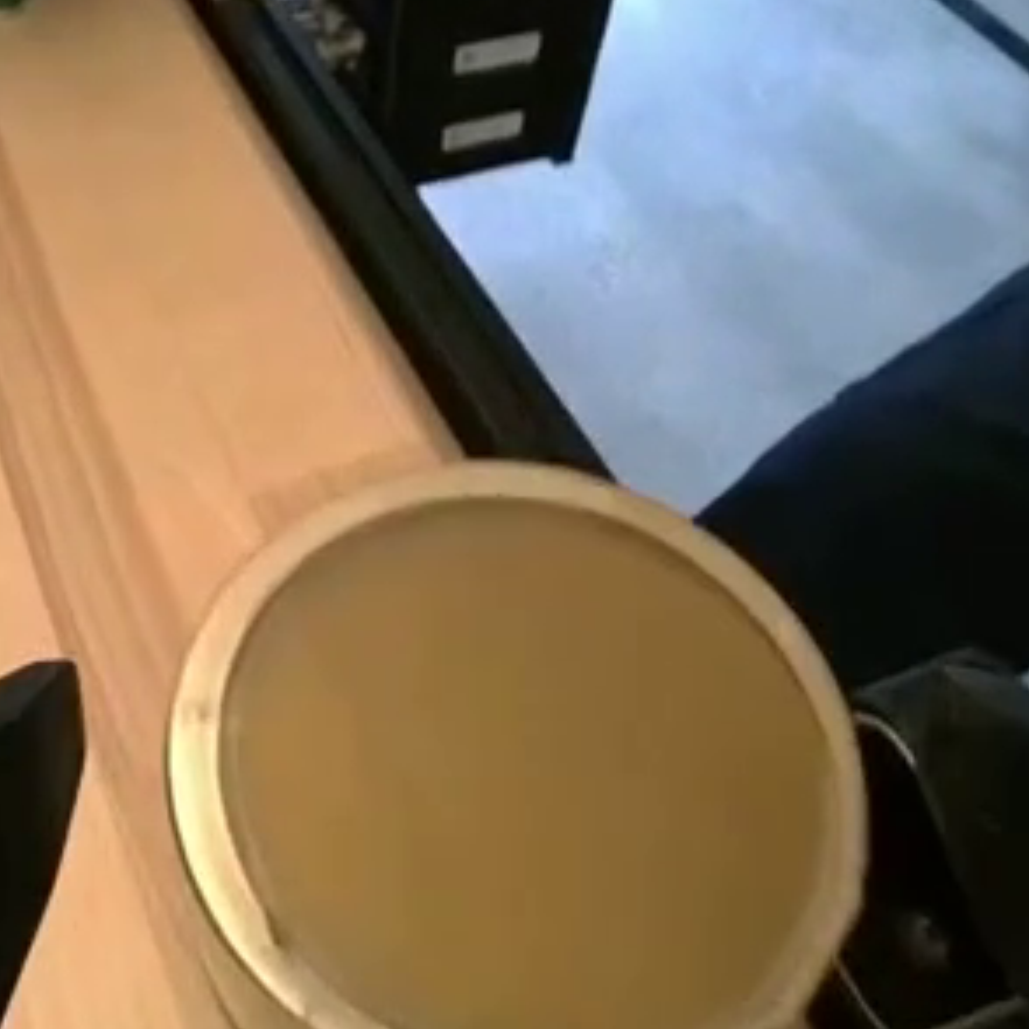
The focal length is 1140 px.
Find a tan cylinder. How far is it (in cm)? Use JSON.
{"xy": [505, 782], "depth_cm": 9.5}
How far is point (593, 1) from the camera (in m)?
0.532
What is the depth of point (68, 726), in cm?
10.3
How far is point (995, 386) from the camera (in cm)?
57.9
